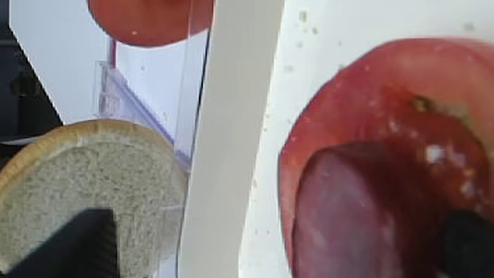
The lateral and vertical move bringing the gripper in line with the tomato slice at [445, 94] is 1.4 inches right and 0.9 inches up.
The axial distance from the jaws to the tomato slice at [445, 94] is 1.0 inches.
